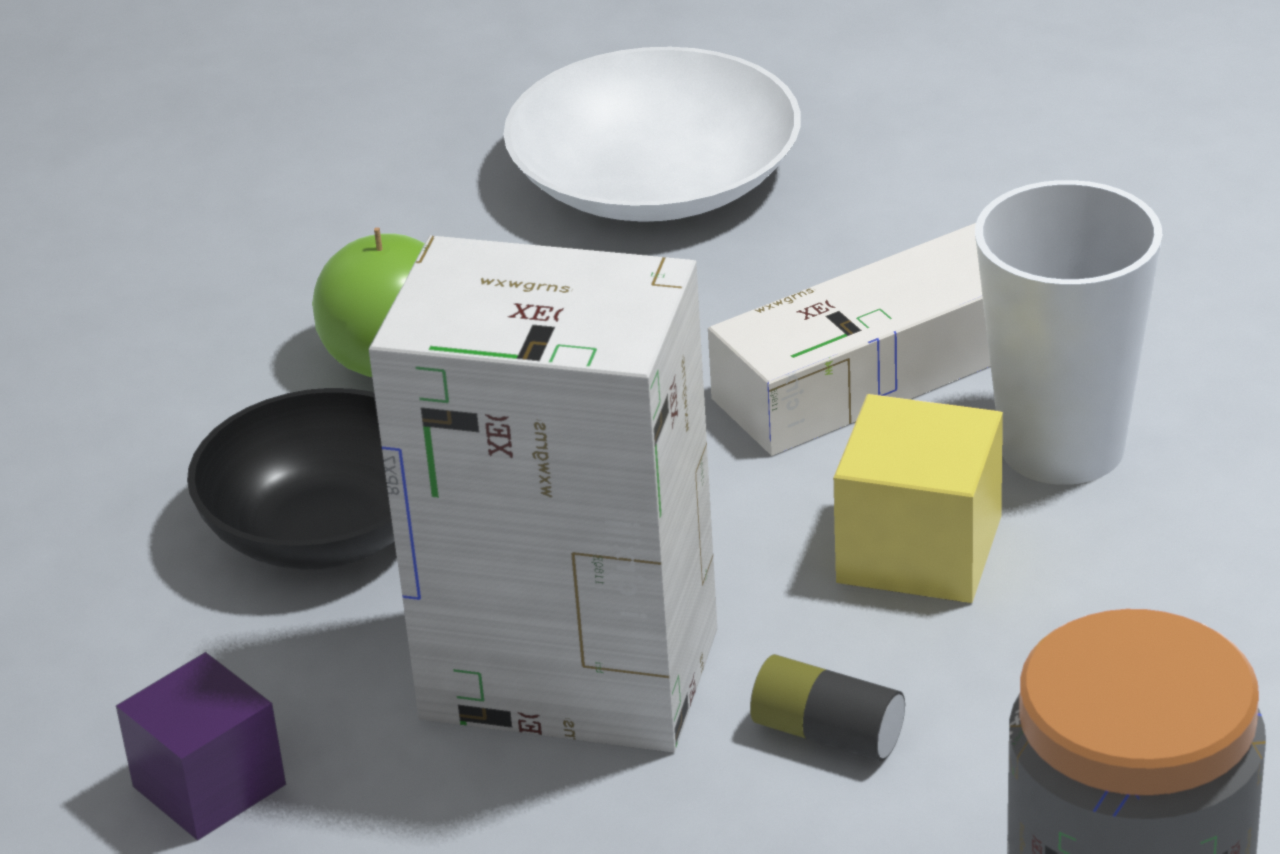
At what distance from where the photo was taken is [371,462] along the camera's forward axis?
128.3 cm

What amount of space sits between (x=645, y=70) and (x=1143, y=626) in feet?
1.827

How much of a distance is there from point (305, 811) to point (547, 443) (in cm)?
17.0

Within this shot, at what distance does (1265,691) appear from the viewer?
1159mm

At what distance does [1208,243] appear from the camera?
1388 millimetres

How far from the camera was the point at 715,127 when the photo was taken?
4.836 feet

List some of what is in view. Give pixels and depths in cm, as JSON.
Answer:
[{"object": "bowl", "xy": [297, 480], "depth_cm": 128.4}, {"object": "cup", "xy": [1066, 325], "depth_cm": 120.3}]

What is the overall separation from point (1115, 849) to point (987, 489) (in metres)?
0.251

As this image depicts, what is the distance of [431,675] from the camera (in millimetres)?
1157

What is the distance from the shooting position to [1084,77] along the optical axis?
150.2cm

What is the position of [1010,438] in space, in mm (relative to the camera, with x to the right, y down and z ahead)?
(146, 5, 1260)

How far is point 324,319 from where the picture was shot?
4.325 ft

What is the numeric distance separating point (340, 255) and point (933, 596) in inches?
11.61

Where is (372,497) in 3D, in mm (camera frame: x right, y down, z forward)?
(-107, 28, 1273)

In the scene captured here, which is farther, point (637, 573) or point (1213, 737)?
point (637, 573)

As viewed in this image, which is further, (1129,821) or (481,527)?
(481,527)

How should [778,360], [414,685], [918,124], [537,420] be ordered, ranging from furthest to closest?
[918,124] → [778,360] → [414,685] → [537,420]

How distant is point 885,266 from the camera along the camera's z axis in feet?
4.337
